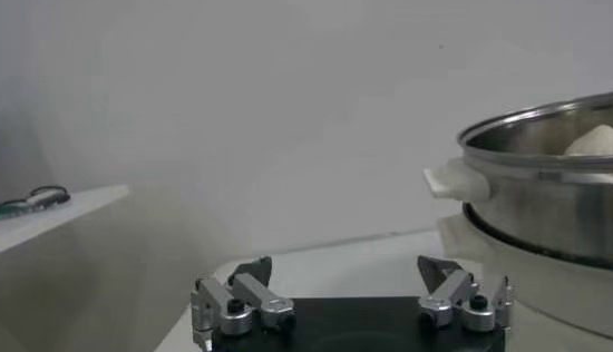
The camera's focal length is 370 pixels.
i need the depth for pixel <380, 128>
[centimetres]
approximately 65.9 cm
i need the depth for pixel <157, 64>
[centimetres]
approximately 69.2 cm
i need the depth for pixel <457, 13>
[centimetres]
approximately 59.6 cm
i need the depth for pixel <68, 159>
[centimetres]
approximately 76.5 cm
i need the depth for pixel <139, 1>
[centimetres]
approximately 67.1 cm
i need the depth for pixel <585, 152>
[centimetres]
approximately 35.4 cm
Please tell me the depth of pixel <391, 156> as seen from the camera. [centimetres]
approximately 66.8 cm
